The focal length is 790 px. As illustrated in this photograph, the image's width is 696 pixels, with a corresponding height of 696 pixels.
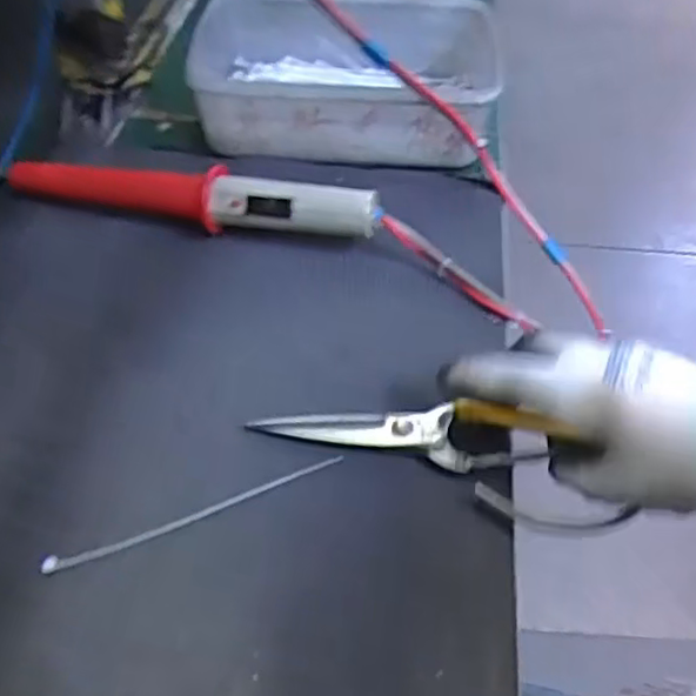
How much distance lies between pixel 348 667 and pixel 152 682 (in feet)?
0.27

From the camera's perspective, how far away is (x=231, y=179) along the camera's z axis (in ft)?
1.67

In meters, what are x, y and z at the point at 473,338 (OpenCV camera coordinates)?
(0.075, -0.006, 0.471)

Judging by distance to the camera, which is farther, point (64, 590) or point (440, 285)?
point (440, 285)

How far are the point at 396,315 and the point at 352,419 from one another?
9.5 cm

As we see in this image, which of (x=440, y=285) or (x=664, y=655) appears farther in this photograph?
(x=664, y=655)

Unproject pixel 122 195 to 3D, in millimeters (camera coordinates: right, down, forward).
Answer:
(-155, -105, 541)

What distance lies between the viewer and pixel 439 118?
54.8cm

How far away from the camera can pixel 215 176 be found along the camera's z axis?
20.45 inches

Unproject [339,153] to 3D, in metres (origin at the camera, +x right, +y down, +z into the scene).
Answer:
(-0.007, -0.144, 0.580)

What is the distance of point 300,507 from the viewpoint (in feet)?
1.29

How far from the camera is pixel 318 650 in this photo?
0.35 metres

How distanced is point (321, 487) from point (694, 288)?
4.491 feet

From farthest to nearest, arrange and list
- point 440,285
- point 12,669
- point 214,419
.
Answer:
1. point 440,285
2. point 214,419
3. point 12,669

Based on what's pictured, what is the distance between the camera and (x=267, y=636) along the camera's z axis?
0.35 meters

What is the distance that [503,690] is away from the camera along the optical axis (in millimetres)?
333

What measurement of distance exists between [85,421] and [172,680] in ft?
0.50

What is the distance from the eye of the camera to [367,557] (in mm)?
379

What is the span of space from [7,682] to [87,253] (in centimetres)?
28.5

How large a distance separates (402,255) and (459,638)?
25.0cm

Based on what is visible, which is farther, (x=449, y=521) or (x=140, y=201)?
(x=140, y=201)

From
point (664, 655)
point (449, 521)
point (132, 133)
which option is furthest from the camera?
point (664, 655)

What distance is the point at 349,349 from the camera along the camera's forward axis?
47.4 centimetres
